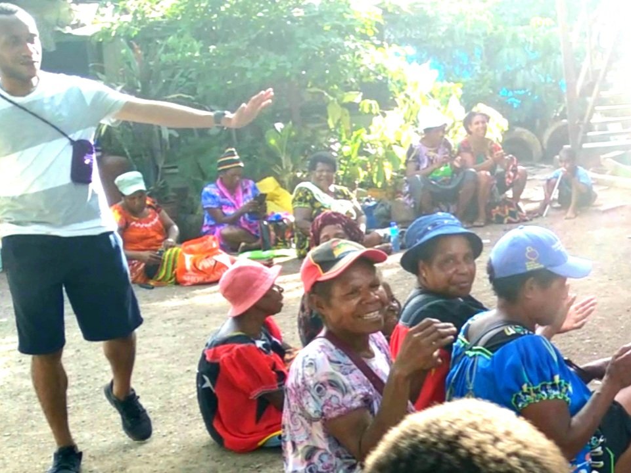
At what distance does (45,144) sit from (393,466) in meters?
2.64

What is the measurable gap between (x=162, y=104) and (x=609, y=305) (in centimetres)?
339

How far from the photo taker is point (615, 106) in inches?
533

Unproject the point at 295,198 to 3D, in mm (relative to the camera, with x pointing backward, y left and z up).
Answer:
(-7734, 167, 314)

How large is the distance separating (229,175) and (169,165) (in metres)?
1.86

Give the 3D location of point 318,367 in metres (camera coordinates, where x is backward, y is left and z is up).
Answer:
(-2.66, -0.01, -0.38)

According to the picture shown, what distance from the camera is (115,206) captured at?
27.2 ft

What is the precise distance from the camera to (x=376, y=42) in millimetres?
11698

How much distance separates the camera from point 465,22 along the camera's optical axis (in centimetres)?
1541

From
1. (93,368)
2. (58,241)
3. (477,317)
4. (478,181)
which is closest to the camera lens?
(477,317)

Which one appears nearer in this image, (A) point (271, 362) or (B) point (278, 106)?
(A) point (271, 362)

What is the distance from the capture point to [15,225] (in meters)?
3.67

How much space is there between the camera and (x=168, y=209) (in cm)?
994

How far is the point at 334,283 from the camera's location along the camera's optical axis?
2811mm

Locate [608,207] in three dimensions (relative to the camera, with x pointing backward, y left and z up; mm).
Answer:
(-9838, -3101, 302)

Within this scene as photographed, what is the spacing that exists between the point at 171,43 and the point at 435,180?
10.7 feet

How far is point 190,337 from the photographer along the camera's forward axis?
20.2ft

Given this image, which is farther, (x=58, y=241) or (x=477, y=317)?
(x=58, y=241)

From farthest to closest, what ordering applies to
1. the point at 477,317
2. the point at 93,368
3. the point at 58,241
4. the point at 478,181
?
the point at 478,181 → the point at 93,368 → the point at 58,241 → the point at 477,317

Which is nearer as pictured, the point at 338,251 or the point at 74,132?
the point at 338,251

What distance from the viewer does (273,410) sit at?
4.09 m

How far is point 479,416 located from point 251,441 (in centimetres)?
279

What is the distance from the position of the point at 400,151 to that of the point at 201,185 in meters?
2.26
